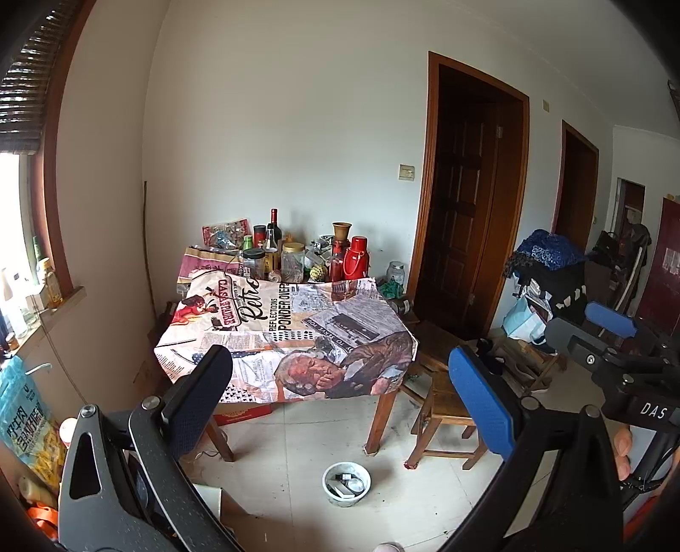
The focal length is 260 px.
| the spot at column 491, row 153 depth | 163.0 centimetres |
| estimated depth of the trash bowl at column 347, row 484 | 79.6 centimetres |
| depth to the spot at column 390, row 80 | 108.4 centimetres |
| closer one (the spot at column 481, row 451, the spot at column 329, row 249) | The spot at column 481, row 451 |
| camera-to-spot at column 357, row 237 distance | 105.8 centimetres |
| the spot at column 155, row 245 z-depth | 116.7 centimetres |
